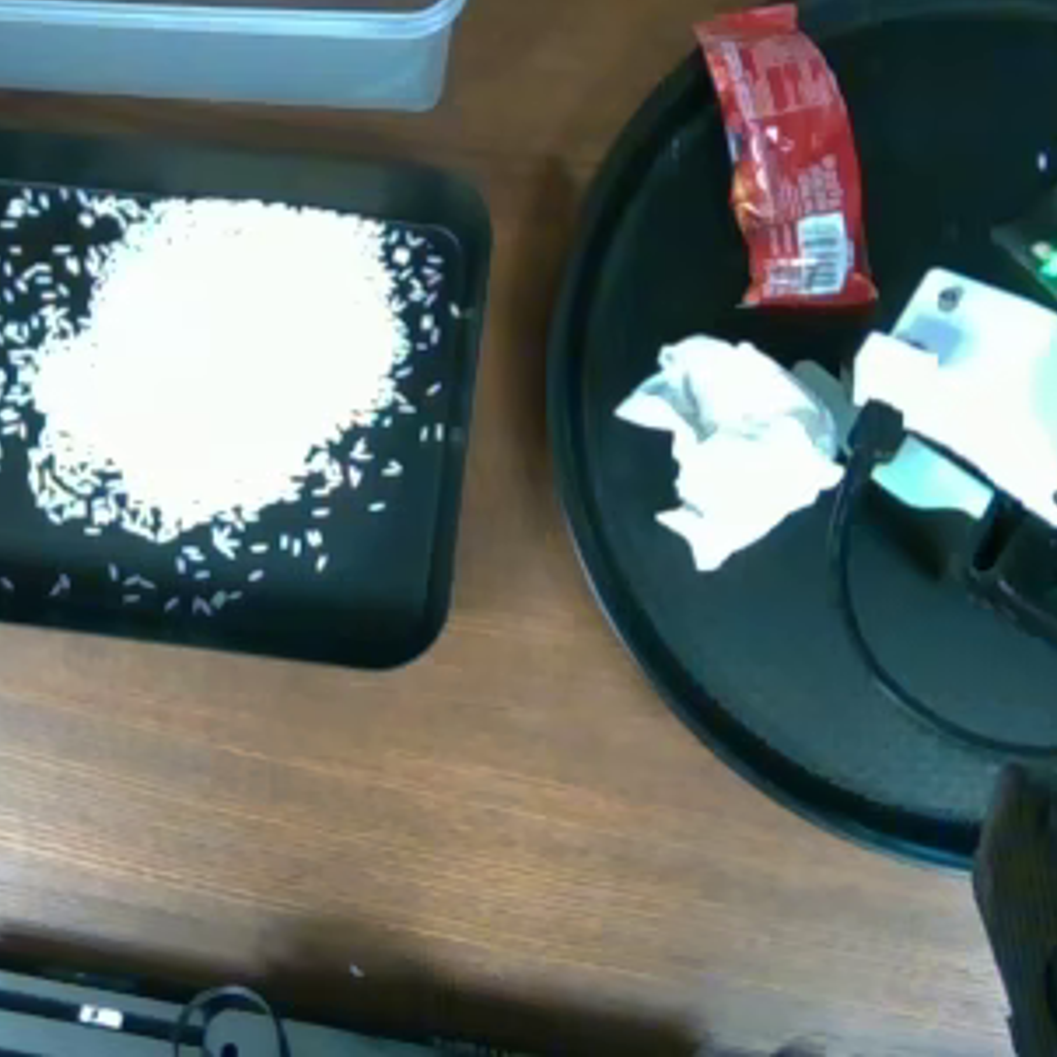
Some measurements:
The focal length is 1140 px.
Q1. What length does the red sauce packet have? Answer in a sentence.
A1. Based on the photo, the length of the red sauce packet is estimated at 11.9 cm.

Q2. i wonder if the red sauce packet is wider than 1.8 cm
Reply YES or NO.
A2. YES

